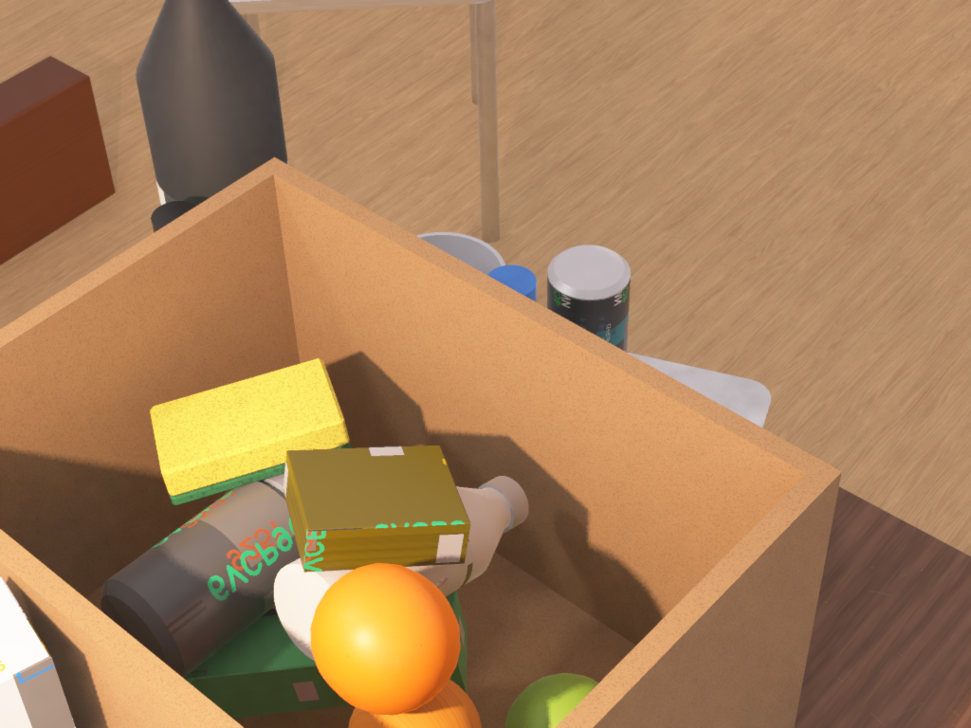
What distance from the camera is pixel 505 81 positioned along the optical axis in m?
2.91

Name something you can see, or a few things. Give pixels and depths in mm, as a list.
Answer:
- box [375, 507]: 825 mm
- sponge [246, 429]: 914 mm

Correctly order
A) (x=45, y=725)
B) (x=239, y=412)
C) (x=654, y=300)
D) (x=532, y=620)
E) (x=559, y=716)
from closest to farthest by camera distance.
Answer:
(x=45, y=725), (x=559, y=716), (x=239, y=412), (x=532, y=620), (x=654, y=300)

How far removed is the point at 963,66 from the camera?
2.90 metres

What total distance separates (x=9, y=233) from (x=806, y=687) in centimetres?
187.5

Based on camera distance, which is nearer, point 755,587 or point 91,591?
point 755,587

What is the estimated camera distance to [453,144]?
9.090 feet

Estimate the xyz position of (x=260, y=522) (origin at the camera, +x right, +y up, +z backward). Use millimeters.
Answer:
(-123, -87, -892)

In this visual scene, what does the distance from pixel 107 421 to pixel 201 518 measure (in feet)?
0.35

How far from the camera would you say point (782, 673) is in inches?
34.28

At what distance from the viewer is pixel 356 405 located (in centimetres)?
106.1

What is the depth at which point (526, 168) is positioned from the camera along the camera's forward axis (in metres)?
2.72

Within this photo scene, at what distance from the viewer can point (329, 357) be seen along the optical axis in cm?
105.1

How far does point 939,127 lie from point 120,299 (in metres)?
2.12

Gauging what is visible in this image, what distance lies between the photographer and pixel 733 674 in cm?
80.5

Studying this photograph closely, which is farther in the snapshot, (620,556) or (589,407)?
(620,556)

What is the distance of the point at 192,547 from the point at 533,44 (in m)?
2.24

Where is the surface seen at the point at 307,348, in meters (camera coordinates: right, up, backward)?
(-0.116, 0.010, -1.064)
